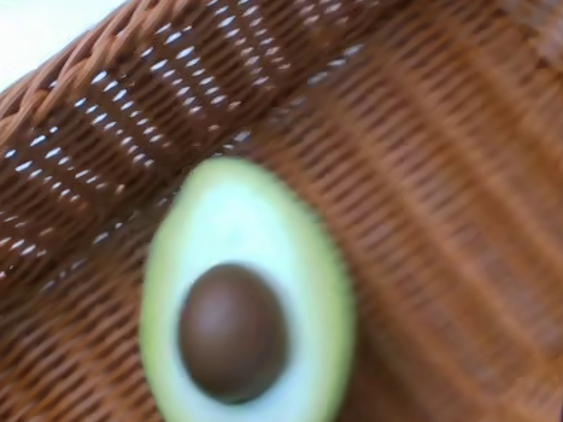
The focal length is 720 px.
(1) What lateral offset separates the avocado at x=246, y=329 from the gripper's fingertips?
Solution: Roughly 0.5 centimeters to the left for the avocado at x=246, y=329.
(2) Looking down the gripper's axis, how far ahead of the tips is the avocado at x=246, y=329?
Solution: Around 6.0 centimeters forward.
